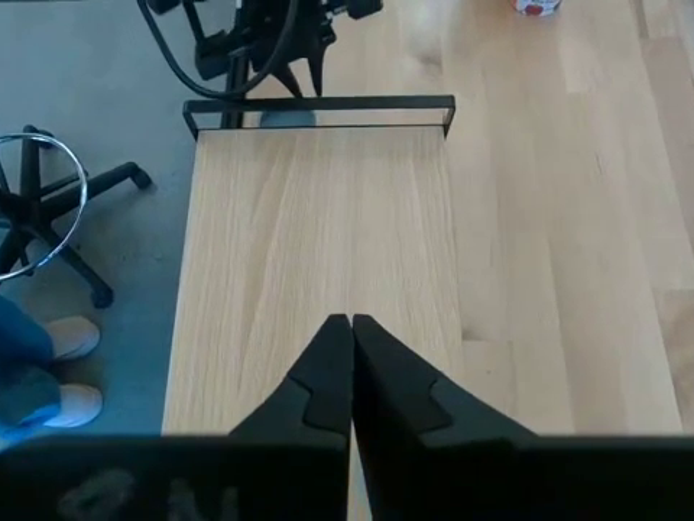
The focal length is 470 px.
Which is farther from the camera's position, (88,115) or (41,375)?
(88,115)

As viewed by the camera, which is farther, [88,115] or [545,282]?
[88,115]

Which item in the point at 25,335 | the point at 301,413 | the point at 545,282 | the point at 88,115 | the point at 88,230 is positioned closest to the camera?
the point at 301,413

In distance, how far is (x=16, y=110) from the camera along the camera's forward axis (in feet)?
4.992

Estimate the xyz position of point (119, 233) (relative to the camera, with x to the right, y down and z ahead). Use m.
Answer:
(-0.690, -0.081, 1.368)

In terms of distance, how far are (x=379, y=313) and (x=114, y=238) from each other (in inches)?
50.05

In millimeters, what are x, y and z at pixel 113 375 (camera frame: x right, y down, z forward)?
(-633, 312, 1221)

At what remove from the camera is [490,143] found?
21.29 inches

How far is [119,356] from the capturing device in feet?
4.064

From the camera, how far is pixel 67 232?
1.355m

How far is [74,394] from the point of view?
108.7cm

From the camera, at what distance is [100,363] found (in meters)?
1.231

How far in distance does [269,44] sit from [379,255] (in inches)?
8.40

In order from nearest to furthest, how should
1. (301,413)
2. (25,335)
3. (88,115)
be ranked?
(301,413) → (25,335) → (88,115)

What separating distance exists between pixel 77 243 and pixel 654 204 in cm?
141.3

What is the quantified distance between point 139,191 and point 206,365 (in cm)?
127.7

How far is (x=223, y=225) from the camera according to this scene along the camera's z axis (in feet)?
1.117

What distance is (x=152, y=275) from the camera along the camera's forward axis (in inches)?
52.08

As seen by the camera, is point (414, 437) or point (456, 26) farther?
point (456, 26)

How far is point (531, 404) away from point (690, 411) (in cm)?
14.0

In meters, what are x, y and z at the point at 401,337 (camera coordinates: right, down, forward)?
(0.035, 0.051, 0.315)

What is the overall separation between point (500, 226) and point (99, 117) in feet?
4.876

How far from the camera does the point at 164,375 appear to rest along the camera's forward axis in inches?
48.13
